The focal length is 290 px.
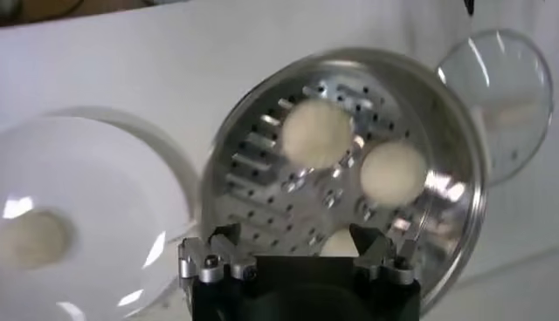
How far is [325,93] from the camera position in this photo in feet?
1.037

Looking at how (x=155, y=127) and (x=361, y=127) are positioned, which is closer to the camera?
(x=361, y=127)

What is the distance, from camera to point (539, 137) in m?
0.569

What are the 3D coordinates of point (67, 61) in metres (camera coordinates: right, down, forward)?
(-0.293, -0.137, 0.386)

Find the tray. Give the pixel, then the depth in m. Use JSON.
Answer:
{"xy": [258, 180], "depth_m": 0.317}

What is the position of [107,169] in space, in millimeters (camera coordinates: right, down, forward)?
(-254, 12, 412)

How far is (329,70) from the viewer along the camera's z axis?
0.307m

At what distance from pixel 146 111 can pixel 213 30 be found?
0.154m

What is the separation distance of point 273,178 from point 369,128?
0.415 ft

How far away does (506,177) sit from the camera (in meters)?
0.571

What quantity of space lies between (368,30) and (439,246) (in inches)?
13.57

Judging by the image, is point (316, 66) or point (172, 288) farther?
point (172, 288)

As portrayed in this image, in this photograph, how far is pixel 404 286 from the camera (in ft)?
0.463

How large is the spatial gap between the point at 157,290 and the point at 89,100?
30.0 centimetres

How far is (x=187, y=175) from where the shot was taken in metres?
0.444

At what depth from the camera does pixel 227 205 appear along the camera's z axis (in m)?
0.316

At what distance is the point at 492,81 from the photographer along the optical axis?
0.530 metres

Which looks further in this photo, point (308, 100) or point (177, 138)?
point (177, 138)
